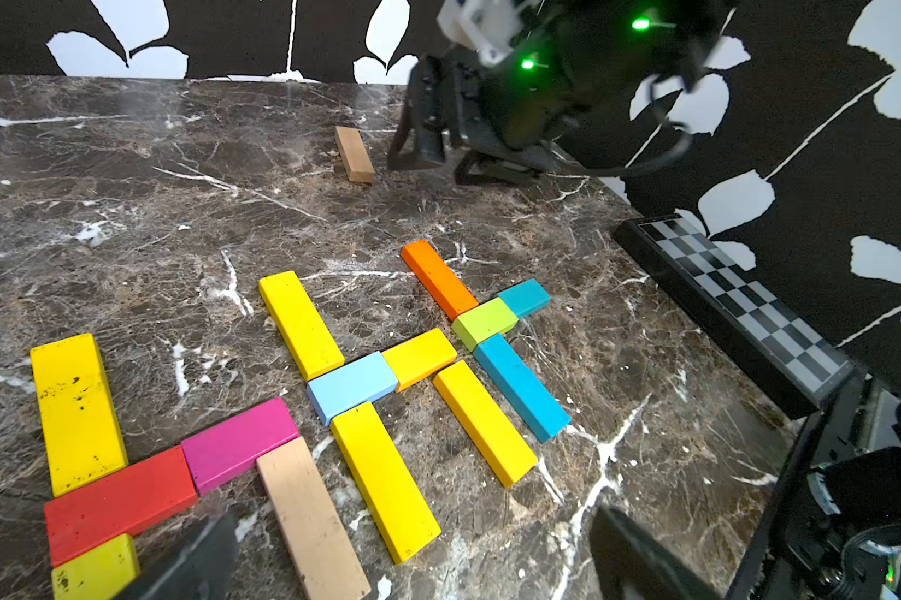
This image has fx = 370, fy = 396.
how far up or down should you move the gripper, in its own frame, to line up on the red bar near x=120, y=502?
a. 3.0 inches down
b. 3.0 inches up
a
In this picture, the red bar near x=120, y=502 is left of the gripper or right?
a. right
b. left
b
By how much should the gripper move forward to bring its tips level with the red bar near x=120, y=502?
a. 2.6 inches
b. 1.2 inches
a
